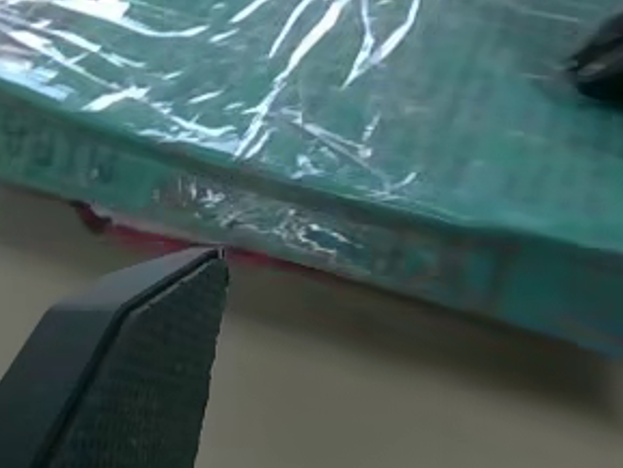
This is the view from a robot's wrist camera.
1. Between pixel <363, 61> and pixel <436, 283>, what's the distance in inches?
2.6 inches
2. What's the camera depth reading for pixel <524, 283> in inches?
7.1 inches
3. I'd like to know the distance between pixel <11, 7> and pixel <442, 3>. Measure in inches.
4.5 inches
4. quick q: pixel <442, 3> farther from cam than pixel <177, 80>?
yes
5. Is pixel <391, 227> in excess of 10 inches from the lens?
no
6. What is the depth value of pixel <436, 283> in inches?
7.3 inches
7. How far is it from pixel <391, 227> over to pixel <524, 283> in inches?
1.2 inches
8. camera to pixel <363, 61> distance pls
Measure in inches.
8.6 inches
